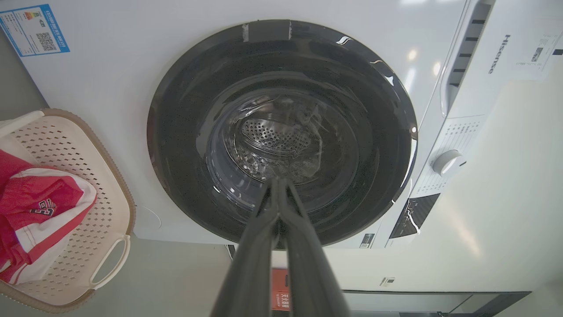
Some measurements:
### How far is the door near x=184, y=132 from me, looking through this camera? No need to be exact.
38 centimetres

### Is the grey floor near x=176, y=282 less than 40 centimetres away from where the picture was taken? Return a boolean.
False

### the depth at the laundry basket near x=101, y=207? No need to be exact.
46 centimetres

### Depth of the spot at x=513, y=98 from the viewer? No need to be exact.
33 centimetres

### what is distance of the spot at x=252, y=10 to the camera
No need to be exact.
28 centimetres

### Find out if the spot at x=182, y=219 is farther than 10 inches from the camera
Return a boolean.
True

